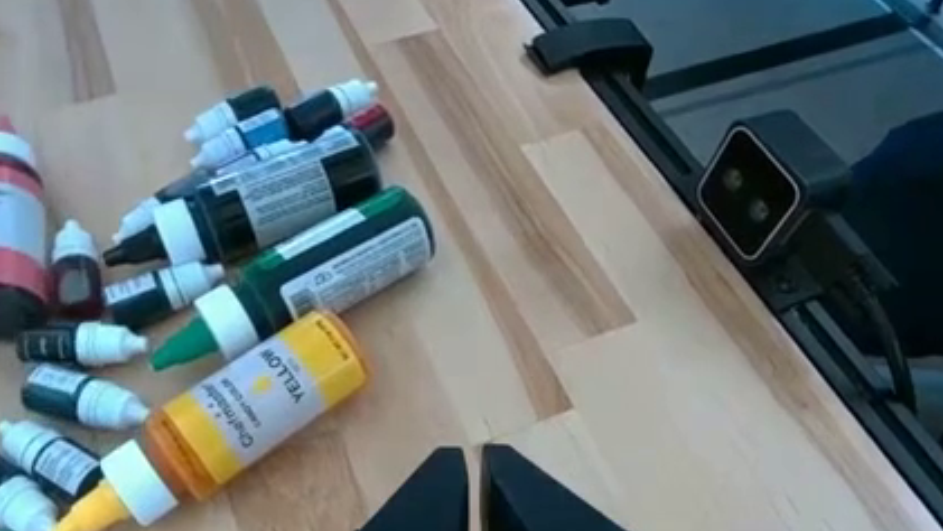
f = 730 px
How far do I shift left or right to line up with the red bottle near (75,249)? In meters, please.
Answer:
Should be 0.151 meters to the left.
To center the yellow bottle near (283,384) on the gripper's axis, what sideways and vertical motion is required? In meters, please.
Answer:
Move 0.054 meters to the left and 0.040 meters down.
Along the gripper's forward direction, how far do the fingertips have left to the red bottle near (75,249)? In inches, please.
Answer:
8.0 inches more.
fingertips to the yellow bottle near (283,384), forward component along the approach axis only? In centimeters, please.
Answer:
13.6 centimeters forward.
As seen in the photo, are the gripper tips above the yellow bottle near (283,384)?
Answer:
No.
